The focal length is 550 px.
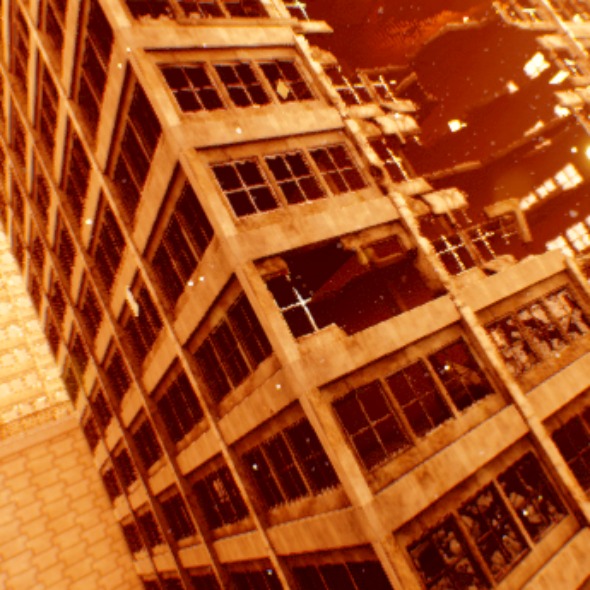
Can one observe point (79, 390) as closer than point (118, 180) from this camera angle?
No

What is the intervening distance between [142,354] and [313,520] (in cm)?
1041

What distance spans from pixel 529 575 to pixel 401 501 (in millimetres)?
3295

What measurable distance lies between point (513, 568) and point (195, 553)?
12672 mm

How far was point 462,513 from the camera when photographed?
1853 cm

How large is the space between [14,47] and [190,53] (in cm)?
1222

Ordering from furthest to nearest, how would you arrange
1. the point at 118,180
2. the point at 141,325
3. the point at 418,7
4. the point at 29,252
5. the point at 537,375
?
the point at 29,252 → the point at 418,7 → the point at 141,325 → the point at 118,180 → the point at 537,375

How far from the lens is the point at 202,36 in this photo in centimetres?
1409

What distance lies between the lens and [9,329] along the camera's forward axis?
6123cm

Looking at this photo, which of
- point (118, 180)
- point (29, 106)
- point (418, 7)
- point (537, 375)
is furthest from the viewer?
point (418, 7)

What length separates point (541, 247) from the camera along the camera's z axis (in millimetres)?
32851

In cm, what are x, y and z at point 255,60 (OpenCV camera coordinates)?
(-106, -638, 1474)

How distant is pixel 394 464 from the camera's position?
36.4 feet

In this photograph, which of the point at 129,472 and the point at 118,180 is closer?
the point at 118,180

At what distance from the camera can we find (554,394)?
13.7 meters

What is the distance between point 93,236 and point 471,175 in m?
17.2

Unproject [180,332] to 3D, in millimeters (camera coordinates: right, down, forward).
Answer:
(-3186, 1035, 15327)

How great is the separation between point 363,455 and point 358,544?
33.3 feet

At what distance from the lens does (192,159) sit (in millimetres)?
12207

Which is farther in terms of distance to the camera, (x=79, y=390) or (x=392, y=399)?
(x=79, y=390)

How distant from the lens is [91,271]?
20.7 meters

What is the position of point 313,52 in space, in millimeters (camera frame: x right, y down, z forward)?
(560, -7174, 15965)

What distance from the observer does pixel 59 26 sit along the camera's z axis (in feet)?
56.1
